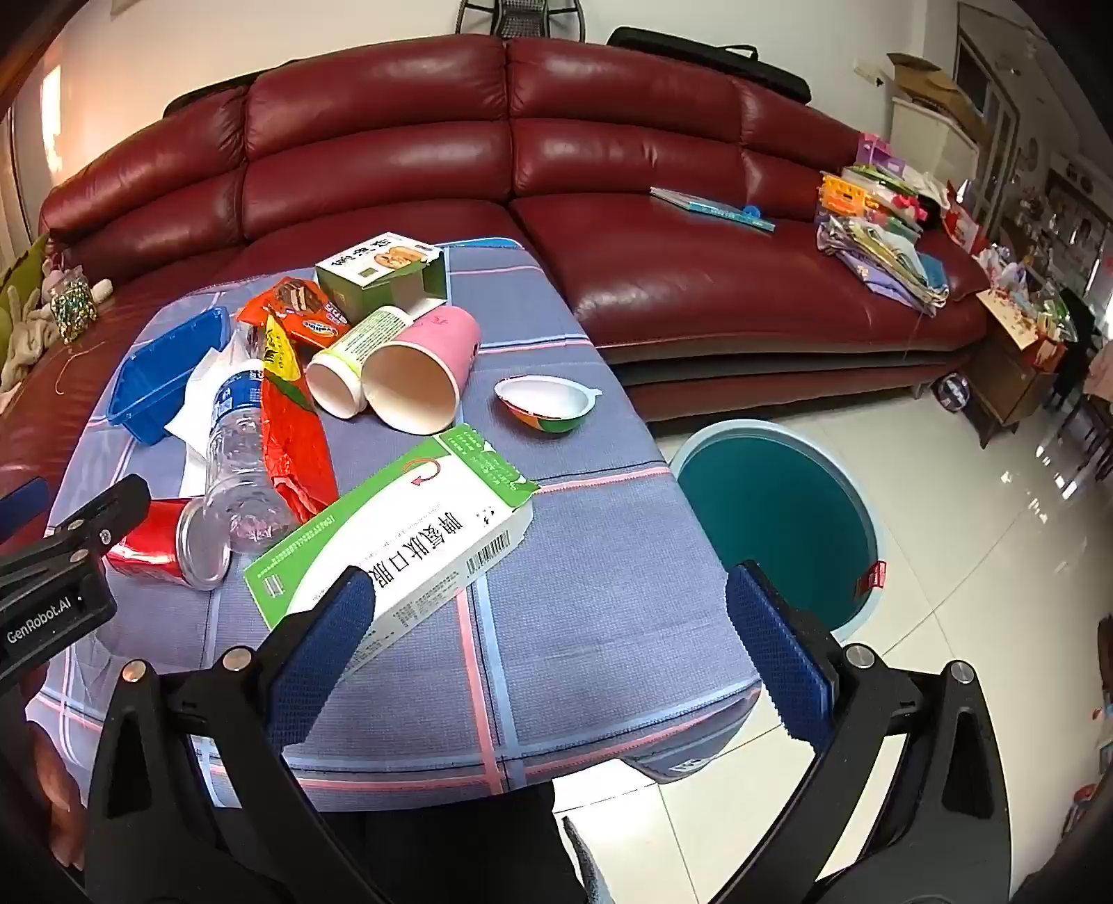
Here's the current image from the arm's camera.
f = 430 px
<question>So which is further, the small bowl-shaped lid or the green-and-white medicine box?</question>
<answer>The small bowl-shaped lid.</answer>
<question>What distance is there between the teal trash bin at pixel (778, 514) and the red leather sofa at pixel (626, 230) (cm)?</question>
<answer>Approximately 60.2 cm.</answer>
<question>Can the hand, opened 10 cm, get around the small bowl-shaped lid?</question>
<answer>Yes.</answer>
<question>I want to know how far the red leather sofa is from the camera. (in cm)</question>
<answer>Approximately 74.9 cm.</answer>
